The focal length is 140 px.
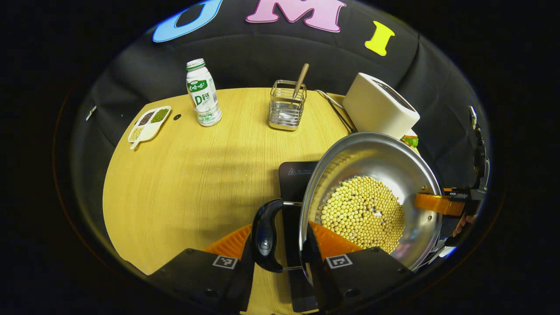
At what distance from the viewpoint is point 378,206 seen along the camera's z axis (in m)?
0.181

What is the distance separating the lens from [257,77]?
456 millimetres

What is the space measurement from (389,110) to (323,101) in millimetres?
250

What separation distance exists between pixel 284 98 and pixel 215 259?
285 mm

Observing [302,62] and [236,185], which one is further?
[302,62]

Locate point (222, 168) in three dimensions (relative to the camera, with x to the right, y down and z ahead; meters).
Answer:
(-0.115, 0.018, 0.264)

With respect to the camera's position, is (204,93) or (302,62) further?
(302,62)

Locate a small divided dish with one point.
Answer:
(147,124)

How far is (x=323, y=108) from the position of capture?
402mm

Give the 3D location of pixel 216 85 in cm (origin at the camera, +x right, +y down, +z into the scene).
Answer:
(-25.5, -34.7, 45.0)

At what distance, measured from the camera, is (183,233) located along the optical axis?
0.586 feet

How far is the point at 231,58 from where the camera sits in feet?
1.170

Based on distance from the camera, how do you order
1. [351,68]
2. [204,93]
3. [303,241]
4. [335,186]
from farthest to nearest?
1. [351,68]
2. [204,93]
3. [335,186]
4. [303,241]

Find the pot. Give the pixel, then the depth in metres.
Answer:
[385,162], 0.201 metres

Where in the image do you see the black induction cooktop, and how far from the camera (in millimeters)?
[293,175], 205 millimeters

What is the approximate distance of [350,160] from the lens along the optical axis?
19.0 centimetres

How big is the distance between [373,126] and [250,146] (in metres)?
0.298

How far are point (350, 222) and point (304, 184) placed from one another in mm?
97

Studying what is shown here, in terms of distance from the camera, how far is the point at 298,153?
0.293 meters

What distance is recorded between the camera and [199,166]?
0.261 metres
